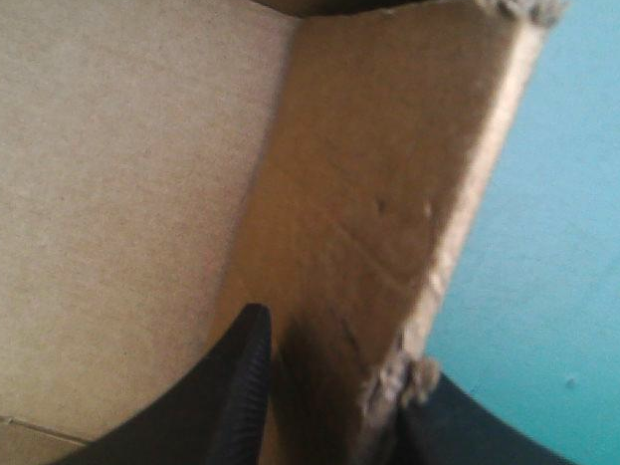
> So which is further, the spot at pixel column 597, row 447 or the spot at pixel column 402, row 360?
spot at pixel column 597, row 447
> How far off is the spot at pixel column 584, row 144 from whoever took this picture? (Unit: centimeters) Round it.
17
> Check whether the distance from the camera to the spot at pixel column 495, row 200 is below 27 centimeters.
Yes.
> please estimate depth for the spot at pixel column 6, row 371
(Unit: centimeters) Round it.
19
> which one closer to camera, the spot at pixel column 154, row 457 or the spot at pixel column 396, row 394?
spot at pixel column 154, row 457
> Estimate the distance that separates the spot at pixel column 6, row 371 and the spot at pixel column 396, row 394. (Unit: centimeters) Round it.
17
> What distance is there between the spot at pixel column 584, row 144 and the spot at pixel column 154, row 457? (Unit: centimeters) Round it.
17
